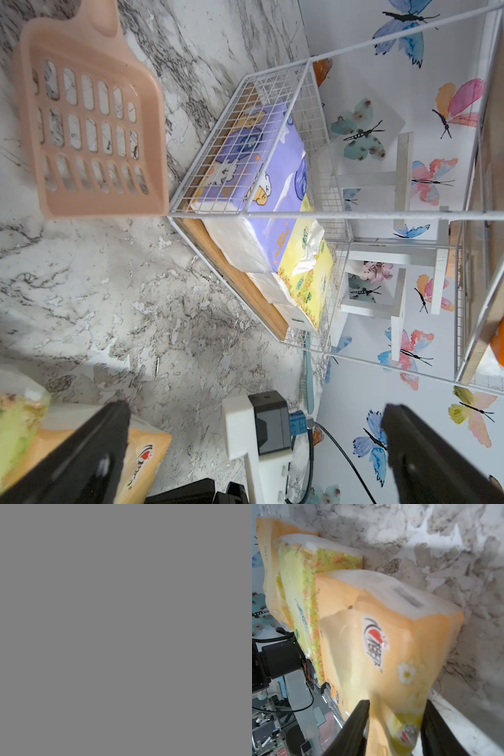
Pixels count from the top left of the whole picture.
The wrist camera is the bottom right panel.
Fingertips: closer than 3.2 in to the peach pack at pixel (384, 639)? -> yep
